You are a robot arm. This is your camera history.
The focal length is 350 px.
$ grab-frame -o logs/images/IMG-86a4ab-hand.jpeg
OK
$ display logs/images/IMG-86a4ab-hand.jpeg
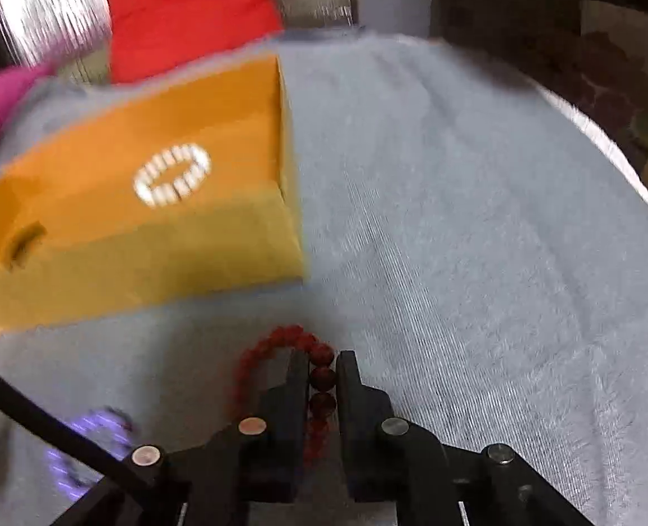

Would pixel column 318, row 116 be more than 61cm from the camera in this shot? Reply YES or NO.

NO

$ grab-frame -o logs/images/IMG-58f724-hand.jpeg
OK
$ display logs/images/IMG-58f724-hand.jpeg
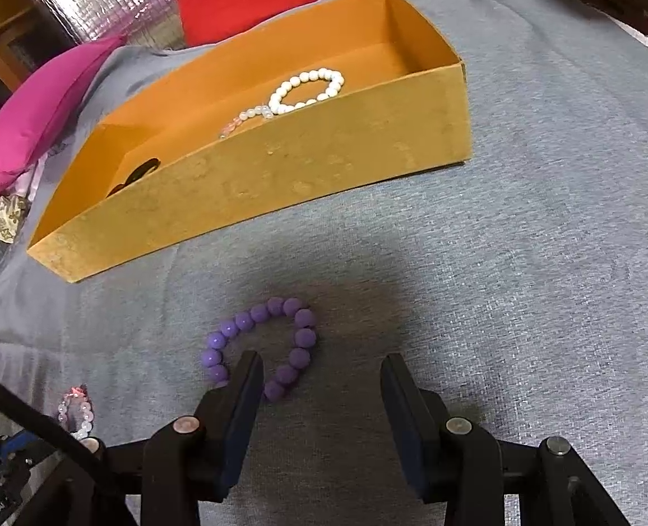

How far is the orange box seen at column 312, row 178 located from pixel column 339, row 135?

about 3.4cm

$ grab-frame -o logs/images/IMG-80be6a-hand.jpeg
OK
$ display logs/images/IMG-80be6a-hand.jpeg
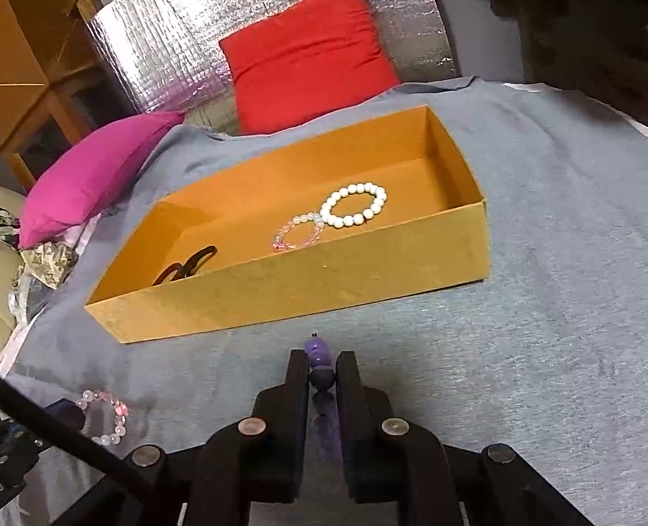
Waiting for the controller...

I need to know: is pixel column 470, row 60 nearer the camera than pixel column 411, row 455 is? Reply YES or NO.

NO

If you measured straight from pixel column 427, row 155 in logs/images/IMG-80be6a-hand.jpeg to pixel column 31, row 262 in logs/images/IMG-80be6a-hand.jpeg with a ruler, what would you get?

about 88.3cm

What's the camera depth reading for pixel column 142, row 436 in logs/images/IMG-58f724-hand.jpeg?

about 16.1cm

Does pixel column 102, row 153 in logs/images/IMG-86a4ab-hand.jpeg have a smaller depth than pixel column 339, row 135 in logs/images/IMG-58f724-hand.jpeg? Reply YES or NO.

NO

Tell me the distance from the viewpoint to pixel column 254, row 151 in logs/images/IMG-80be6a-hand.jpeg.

about 59.0cm

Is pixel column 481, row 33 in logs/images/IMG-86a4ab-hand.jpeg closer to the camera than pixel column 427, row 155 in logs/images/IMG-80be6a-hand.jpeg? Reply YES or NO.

NO

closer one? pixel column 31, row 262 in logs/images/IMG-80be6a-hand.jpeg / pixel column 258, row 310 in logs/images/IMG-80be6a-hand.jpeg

pixel column 258, row 310 in logs/images/IMG-80be6a-hand.jpeg

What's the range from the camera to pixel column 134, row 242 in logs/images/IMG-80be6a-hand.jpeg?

about 37.6cm

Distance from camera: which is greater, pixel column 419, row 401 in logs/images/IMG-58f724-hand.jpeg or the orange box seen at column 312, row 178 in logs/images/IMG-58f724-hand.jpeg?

the orange box seen at column 312, row 178 in logs/images/IMG-58f724-hand.jpeg

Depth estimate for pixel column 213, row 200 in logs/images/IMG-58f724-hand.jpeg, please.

about 19.7cm

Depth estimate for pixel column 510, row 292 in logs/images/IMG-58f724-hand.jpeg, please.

about 13.6cm

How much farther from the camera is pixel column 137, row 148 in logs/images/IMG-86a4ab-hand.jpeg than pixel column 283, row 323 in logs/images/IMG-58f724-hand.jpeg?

13.2cm

